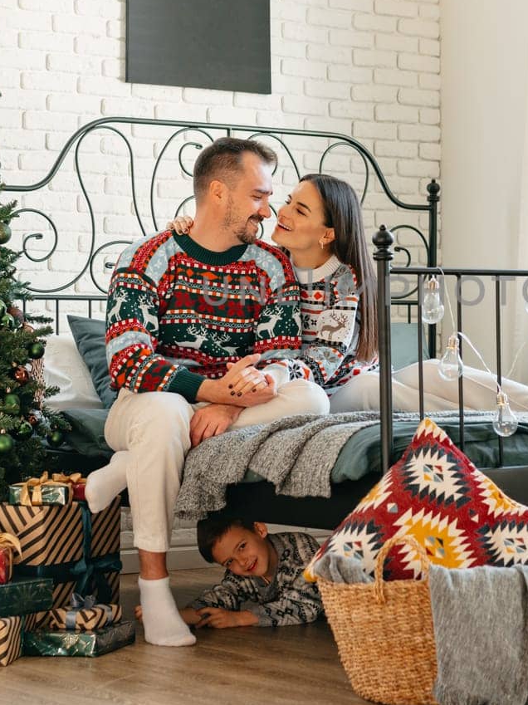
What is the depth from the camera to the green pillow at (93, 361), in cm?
399.2
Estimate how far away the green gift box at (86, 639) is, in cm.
304.3
